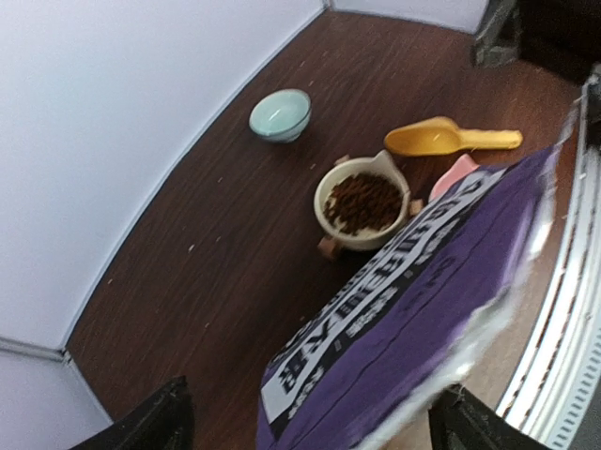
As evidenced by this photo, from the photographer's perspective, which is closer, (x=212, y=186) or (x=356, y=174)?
(x=356, y=174)

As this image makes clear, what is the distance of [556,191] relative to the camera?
1.281ft

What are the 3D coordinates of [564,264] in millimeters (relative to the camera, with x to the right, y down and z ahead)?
(364, 43, 347)

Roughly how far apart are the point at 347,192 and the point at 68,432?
637 millimetres

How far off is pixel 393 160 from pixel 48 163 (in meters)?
0.596

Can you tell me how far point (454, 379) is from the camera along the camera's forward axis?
83 millimetres

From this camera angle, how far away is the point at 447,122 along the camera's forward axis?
428 mm

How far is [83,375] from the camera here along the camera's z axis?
0.480m

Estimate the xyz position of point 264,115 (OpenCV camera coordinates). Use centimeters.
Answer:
(-8.2, -21.9, 54.8)

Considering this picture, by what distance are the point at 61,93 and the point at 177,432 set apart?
1.858 ft

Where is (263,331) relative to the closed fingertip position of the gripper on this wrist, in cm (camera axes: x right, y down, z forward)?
(-6.5, 8.4, 33.8)

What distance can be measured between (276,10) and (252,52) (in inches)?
5.43

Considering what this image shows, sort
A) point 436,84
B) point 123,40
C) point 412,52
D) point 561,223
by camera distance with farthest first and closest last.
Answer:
point 412,52
point 436,84
point 123,40
point 561,223

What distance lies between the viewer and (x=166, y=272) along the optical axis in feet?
1.698

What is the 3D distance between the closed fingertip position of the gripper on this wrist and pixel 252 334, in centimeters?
36.1

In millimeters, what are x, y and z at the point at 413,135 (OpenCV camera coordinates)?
(158, -150, 442)

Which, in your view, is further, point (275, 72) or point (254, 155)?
point (275, 72)

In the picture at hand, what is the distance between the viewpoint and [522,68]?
500 mm

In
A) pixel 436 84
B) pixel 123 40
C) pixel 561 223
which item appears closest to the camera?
pixel 561 223

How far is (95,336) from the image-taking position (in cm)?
50.9

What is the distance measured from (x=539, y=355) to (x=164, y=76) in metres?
0.786

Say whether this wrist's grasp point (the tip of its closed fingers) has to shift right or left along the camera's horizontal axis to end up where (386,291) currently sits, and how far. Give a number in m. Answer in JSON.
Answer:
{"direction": "right", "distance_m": 0.041}

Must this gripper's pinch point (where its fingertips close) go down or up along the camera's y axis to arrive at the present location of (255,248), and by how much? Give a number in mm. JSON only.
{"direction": "up", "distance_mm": 31}

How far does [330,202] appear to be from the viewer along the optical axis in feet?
1.485

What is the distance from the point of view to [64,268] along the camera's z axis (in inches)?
20.00

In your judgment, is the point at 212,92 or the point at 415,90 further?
the point at 212,92

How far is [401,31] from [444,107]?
0.942 feet
